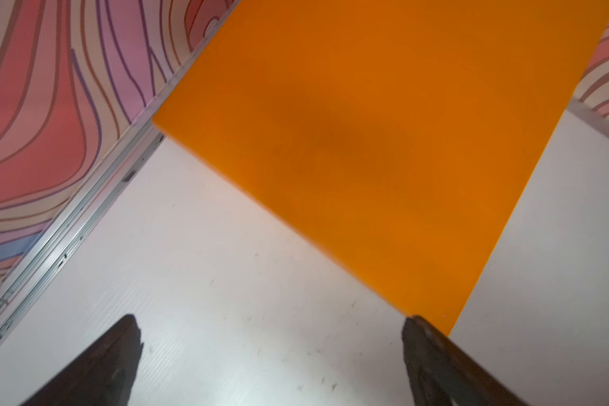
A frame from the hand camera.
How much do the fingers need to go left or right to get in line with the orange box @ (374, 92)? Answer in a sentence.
The lateral shift required before the jaws line up with the orange box @ (374, 92) is 8.0 centimeters to the right.
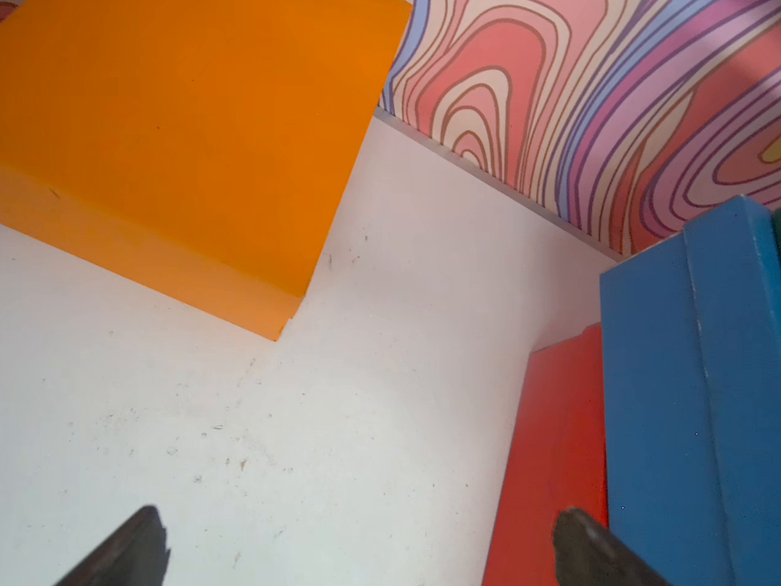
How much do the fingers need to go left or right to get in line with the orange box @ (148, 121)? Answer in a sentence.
The lateral shift required before the jaws line up with the orange box @ (148, 121) is 14.1 centimeters to the left.
